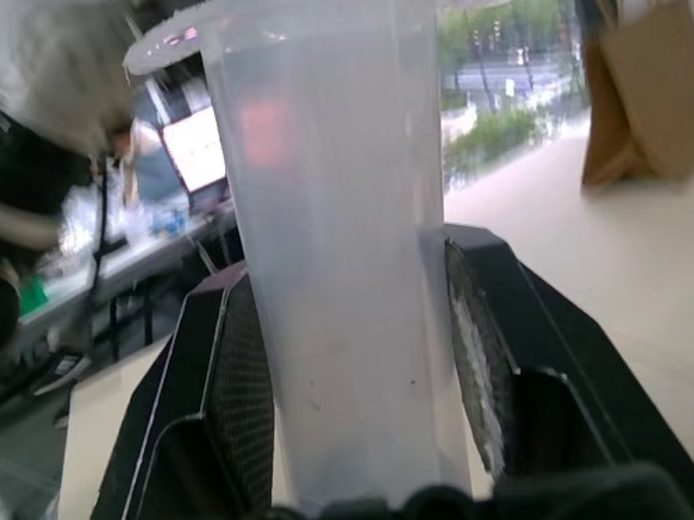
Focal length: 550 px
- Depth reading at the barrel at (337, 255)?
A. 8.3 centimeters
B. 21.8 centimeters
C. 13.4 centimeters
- A. 8.3 centimeters
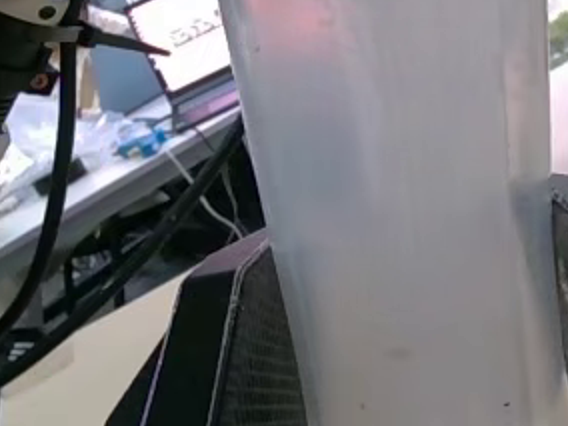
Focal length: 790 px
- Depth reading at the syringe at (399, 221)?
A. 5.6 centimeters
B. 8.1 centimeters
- B. 8.1 centimeters
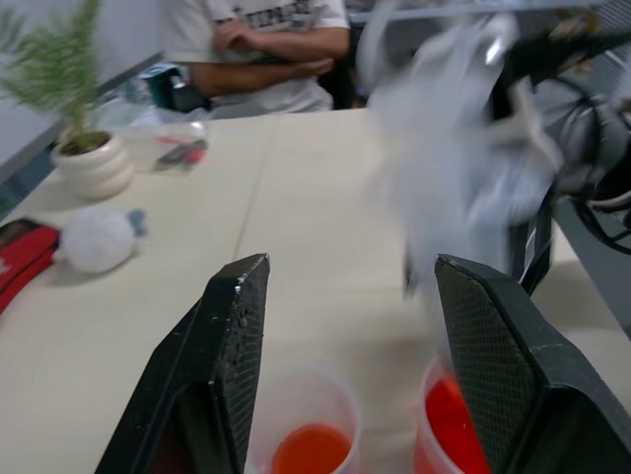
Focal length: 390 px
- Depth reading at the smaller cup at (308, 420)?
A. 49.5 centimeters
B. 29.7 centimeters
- B. 29.7 centimeters
